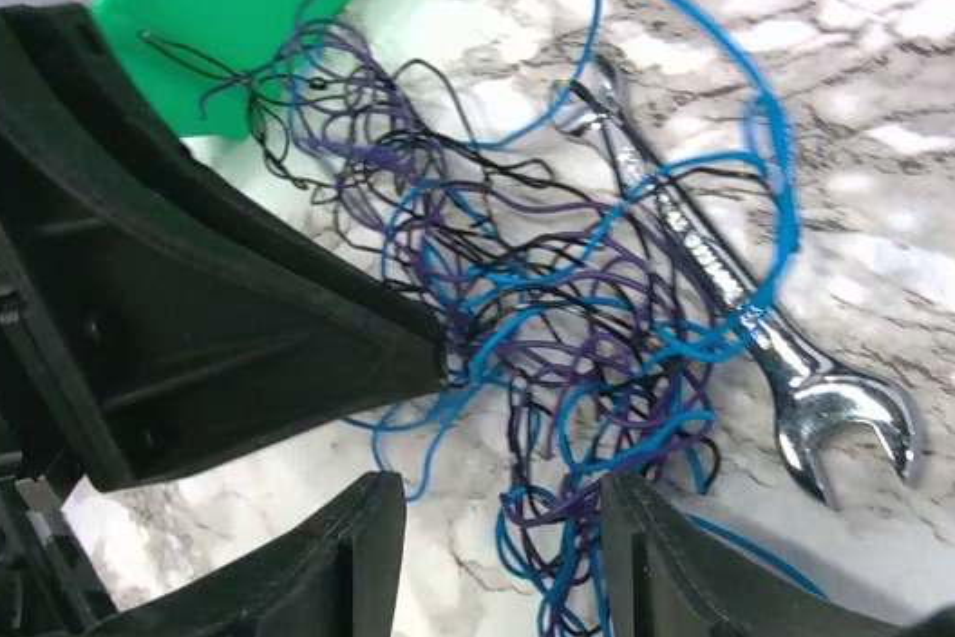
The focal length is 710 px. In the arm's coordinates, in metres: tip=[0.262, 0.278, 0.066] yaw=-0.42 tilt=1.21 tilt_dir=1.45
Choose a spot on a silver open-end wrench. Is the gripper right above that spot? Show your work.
Silver open-end wrench: pixel (822, 395)
Spot straight below the gripper: (626, 502)
Error right in the image ≈ 0.054 m
Error up in the image ≈ 0.020 m
Image right, in the arm's axes = (cos(yaw), sin(yaw)) = (cos(-0.42), sin(-0.42)) = (0.913, -0.408)
Image up, in the arm's axes = (-sin(yaw), cos(yaw)) = (0.408, 0.913)
Move = error right × image right + error up × image up = 0.054 × (0.913, -0.408) + 0.020 × (0.408, 0.913) = (0.057, -0.004) m
Goal = tip + move = (0.262, 0.278) + (0.057, -0.004) = (0.319, 0.274) m
Length of the move = √(0.057² + (-0.004)²) = 0.057 m
Lined up (within 0.02 m)? 0.057 ≥ 0.02, so no
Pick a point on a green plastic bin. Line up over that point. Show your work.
Green plastic bin: pixel (226, 6)
Spot straight below the gripper: (626, 502)
Error right in the image ≈ -0.140 m
Error up in the image ≈ 0.199 m
Image right, in the arm's axes = (cos(yaw), sin(yaw)) = (cos(-0.42), sin(-0.42)) = (0.913, -0.408)
Image up, in the arm's axes = (-sin(yaw), cos(yaw)) = (0.408, 0.913)
Move = error right × image right + error up × image up = -0.140 × (0.913, -0.408) + 0.199 × (0.408, 0.913) = (-0.047, 0.239) m
Goal = tip + move = (0.262, 0.278) + (-0.047, 0.239) = (0.215, 0.517) m
Length of the move = √((-0.047)² + 0.239²) = 0.244 m
Lined up before moving (within 0.02 m)? 0.244 ≥ 0.02, so no
